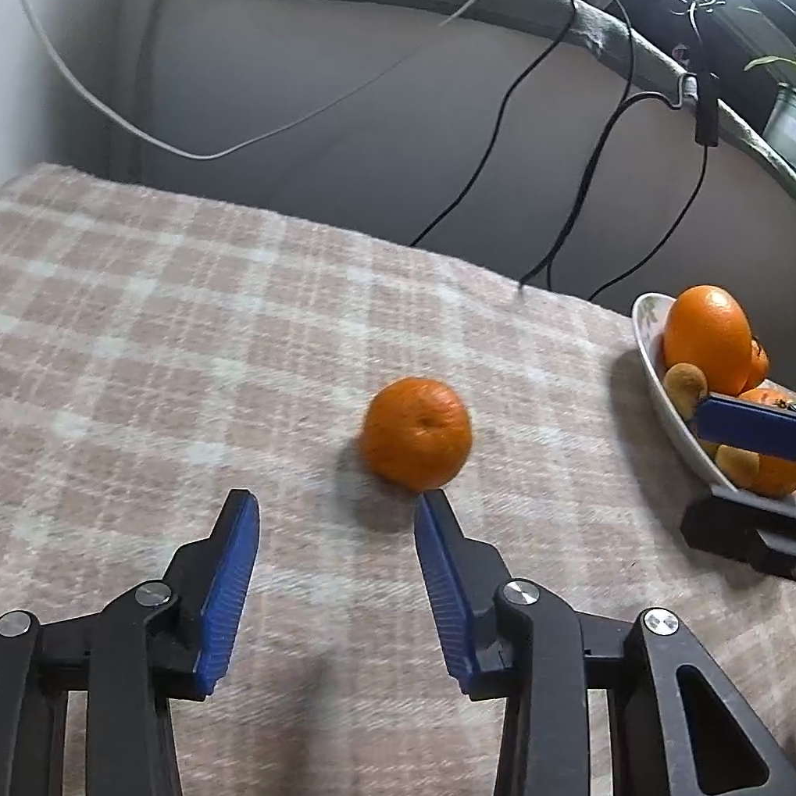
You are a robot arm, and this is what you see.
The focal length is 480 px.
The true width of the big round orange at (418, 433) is 4 centimeters.
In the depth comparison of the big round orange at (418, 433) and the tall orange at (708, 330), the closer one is the big round orange.
